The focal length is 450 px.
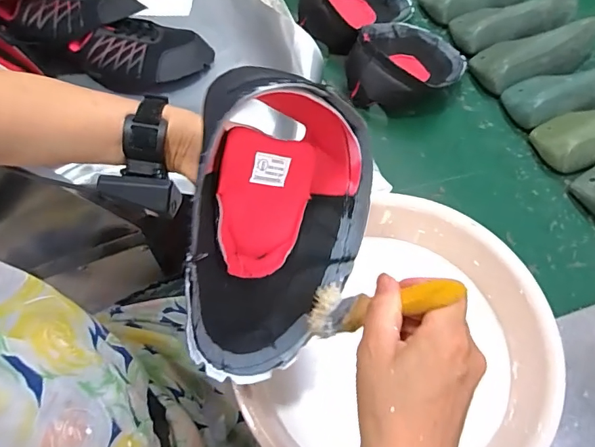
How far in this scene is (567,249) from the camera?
65.4cm

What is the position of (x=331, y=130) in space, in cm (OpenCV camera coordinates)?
(3.0, -8.1, 38.9)

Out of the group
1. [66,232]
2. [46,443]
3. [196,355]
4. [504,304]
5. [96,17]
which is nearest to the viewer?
[46,443]

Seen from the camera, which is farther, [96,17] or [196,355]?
[96,17]

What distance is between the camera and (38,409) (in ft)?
0.80

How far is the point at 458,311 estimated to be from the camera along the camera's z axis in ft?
0.88

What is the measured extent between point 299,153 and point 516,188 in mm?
485

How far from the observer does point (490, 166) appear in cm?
73.1

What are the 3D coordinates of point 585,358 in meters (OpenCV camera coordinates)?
(0.351, 0.164, 0.546)

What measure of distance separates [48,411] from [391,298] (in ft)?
0.70

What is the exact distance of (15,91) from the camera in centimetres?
36.9

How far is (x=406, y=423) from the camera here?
0.795 ft

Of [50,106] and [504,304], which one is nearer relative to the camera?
[50,106]

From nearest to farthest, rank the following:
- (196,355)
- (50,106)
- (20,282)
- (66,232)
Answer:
(20,282), (196,355), (50,106), (66,232)

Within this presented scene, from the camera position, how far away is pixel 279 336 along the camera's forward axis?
15.01 inches

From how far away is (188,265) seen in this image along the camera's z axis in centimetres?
28.7

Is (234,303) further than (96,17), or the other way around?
(96,17)

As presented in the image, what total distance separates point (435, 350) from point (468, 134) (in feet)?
1.98

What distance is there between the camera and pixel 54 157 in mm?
398

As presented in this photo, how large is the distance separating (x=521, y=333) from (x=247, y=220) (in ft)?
1.01

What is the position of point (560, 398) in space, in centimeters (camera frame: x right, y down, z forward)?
(23.5, 15.6, 40.0)

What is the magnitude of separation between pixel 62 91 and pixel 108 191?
92mm

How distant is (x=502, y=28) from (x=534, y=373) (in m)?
0.67
